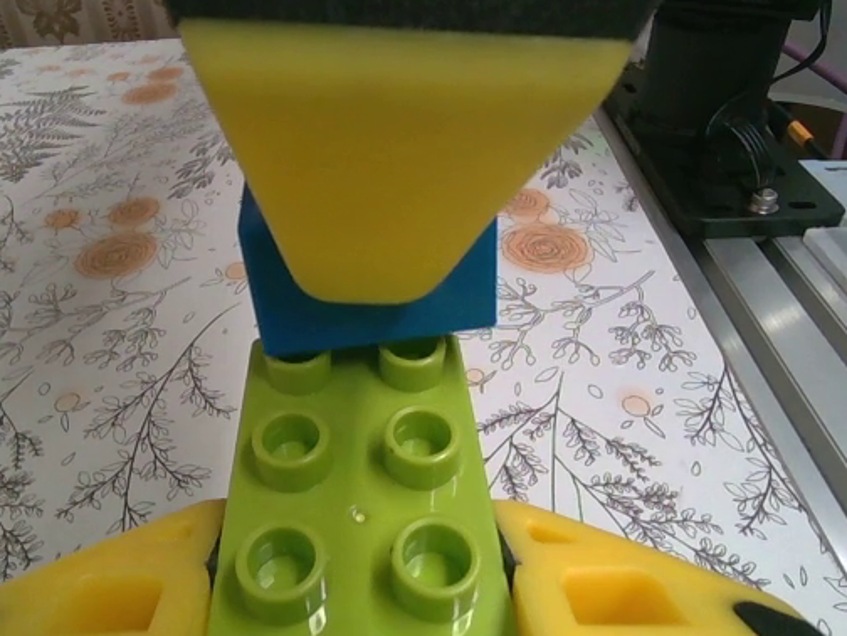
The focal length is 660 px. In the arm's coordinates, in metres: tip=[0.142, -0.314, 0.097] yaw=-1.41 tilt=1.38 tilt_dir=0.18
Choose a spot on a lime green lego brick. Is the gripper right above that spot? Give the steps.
Lime green lego brick: pixel (358, 532)
Going straight down, the gripper lands at: (361, 537)
Error right in the image ≈ 0.002 m
Error up in the image ≈ -0.012 m
Image right, in the arm's axes = (cos(yaw), sin(yaw)) = (cos(-1.41), sin(-1.41)) = (0.160, -0.987)
Image up, in the arm's axes = (-sin(yaw), cos(yaw)) = (0.987, 0.160)
Move = error right · image right + error up · image up = 0.002 · (0.160, -0.987) + (-0.012) · (0.987, 0.160) = (-0.012, -0.004) m
Goal = tip + move = (0.142, -0.314) + (-0.012, -0.004) = (0.130, -0.318) m
Distance to move = √((-0.012)² + (-0.004)²) = 0.013 m
Lined up (within 0.02 m)? 0.013 < 0.02, so yes
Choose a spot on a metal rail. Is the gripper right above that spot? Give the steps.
Metal rail: pixel (797, 315)
Going straight down, the gripper lands at: (361, 537)
Error right in the image ≈ 0.163 m
Error up in the image ≈ 0.142 m
Image right, in the arm's axes = (cos(yaw), sin(yaw)) = (cos(-1.41), sin(-1.41)) = (0.160, -0.987)
Image up, in the arm's axes = (-sin(yaw), cos(yaw)) = (0.987, 0.160)
Move = error right · image right + error up · image up = 0.163 · (0.160, -0.987) + 0.142 · (0.987, 0.160) = (0.166, -0.138) m
Goal = tip + move = (0.142, -0.314) + (0.166, -0.138) = (0.308, -0.452) m
Distance to move = √(0.166² + (-0.138)²) = 0.216 m
Lined up (within 0.02 m)? 0.216 ≥ 0.02, so no
